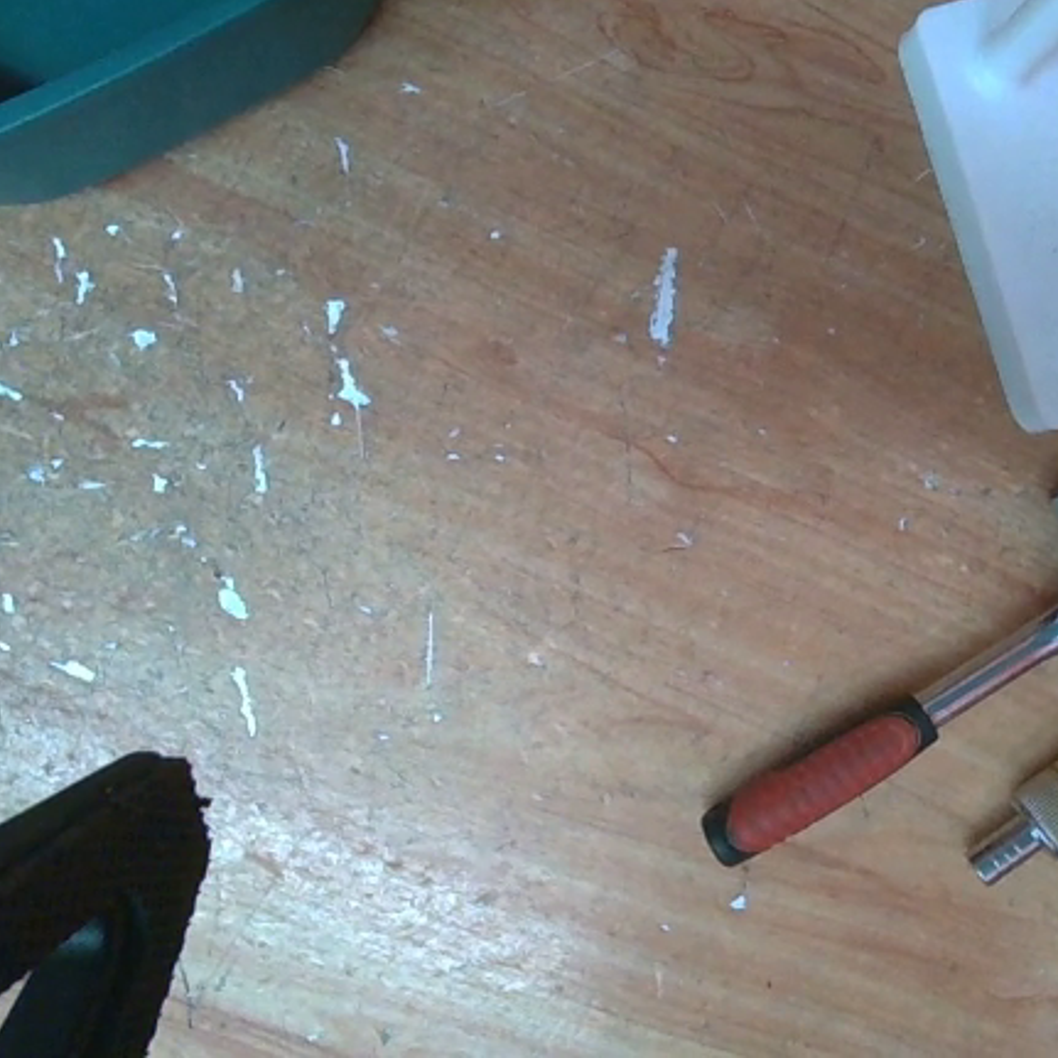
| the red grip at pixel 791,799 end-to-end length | 6 cm |
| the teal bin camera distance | 25 cm |
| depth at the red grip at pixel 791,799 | 25 cm |
